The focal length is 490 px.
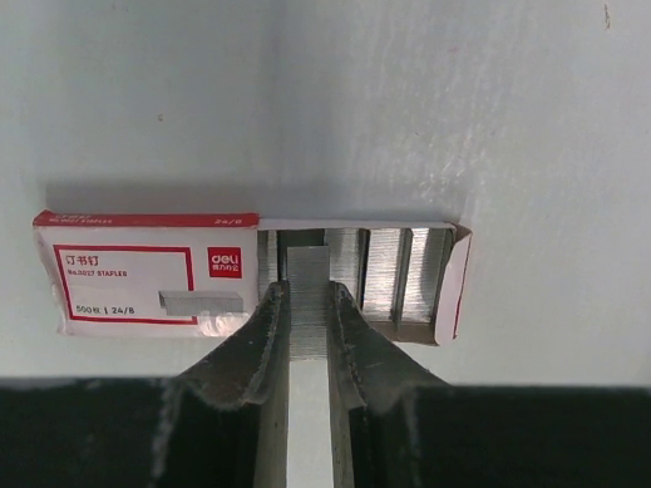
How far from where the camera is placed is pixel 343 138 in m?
0.143

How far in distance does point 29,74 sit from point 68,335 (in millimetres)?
87

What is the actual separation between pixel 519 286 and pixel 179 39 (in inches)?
5.04

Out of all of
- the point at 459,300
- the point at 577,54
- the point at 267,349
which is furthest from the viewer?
the point at 459,300

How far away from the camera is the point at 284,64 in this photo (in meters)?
0.135

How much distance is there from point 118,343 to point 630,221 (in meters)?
0.173

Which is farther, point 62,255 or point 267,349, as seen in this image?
point 62,255

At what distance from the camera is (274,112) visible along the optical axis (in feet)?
0.459

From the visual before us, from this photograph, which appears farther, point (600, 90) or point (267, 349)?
point (600, 90)

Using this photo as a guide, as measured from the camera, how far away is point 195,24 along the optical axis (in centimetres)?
13.1

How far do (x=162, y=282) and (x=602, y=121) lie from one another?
137 mm

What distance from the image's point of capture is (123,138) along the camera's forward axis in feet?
0.468

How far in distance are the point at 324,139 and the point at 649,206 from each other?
3.97 inches

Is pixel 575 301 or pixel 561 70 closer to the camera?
pixel 561 70

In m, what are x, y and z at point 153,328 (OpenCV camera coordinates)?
(-0.055, 0.027, 0.155)

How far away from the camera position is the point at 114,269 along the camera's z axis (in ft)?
0.482

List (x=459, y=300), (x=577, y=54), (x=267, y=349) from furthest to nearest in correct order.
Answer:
1. (x=459, y=300)
2. (x=577, y=54)
3. (x=267, y=349)

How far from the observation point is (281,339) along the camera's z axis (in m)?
0.102

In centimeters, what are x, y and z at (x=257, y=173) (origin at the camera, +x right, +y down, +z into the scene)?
(-2.0, -2.1, 14.7)

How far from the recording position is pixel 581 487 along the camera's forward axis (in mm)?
31

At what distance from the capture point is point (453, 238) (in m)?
0.147

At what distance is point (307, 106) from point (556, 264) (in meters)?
0.093

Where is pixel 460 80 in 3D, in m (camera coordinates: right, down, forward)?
(0.038, -0.045, 0.136)
